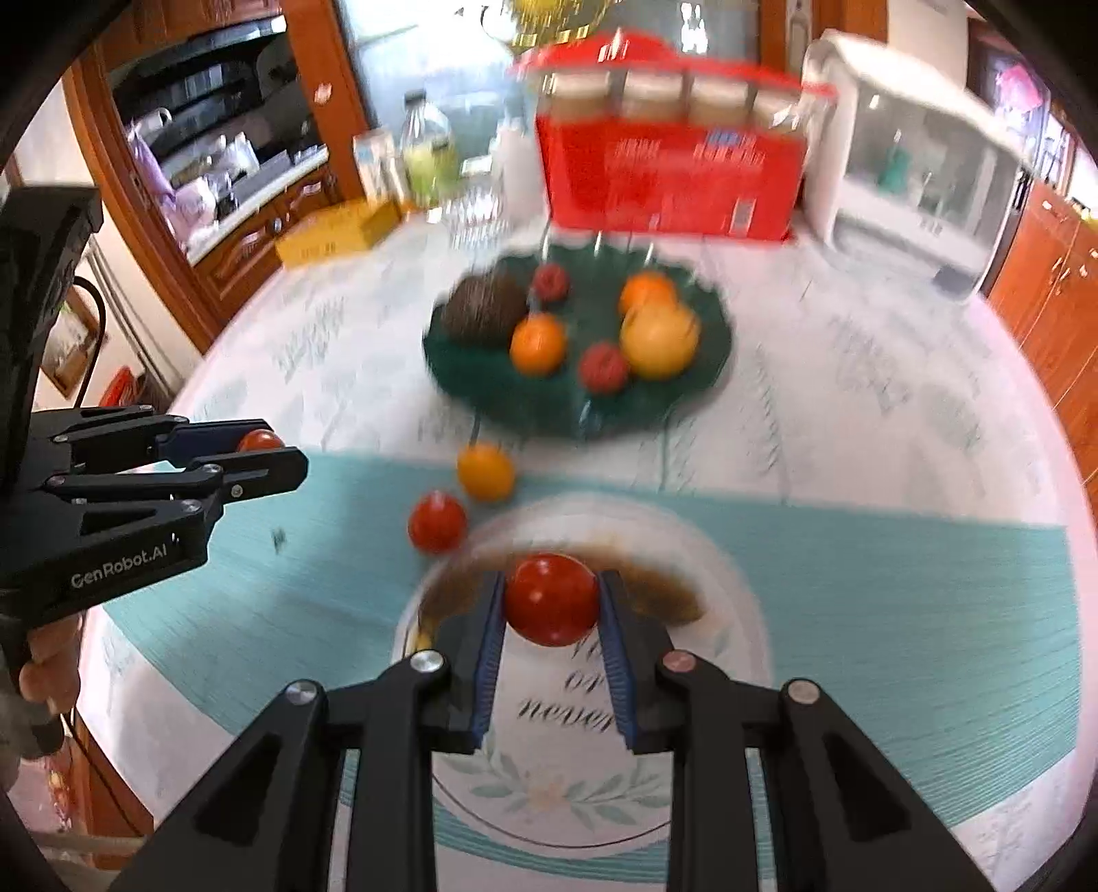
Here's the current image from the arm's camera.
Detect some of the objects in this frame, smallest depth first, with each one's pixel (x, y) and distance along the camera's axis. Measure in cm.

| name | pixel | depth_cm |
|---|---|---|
| yellow round fruit | [486, 473] | 23.7 |
| yellow round fruit | [658, 342] | 25.5 |
| red berry | [604, 369] | 26.4 |
| orange fruit | [539, 342] | 27.4 |
| dark avocado | [482, 310] | 28.5 |
| orange fruit | [644, 287] | 29.3 |
| dark green plate | [486, 381] | 29.5 |
| red gift box | [612, 171] | 34.0 |
| clear glass cup | [473, 214] | 40.5 |
| clear plastic bottle | [428, 149] | 41.6 |
| yellow box | [355, 226] | 44.5 |

